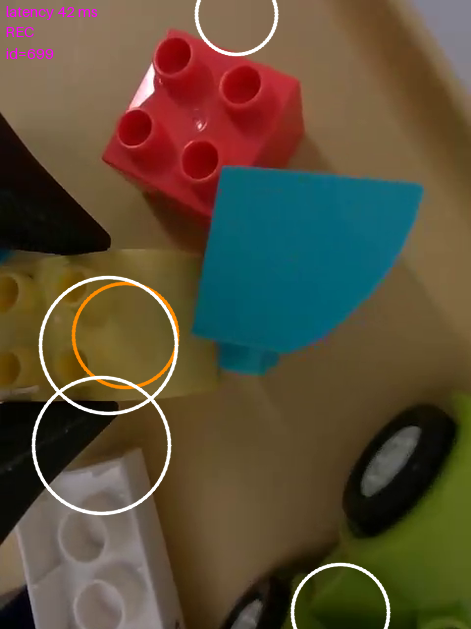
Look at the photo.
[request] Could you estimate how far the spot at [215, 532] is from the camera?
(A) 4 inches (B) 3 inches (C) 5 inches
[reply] A
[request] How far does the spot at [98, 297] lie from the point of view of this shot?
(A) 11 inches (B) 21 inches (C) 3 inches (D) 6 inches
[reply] C
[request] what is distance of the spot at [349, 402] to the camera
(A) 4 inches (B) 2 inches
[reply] A
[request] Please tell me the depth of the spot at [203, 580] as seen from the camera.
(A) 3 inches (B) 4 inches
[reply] B
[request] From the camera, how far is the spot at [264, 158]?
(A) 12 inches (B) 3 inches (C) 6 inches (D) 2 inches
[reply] B
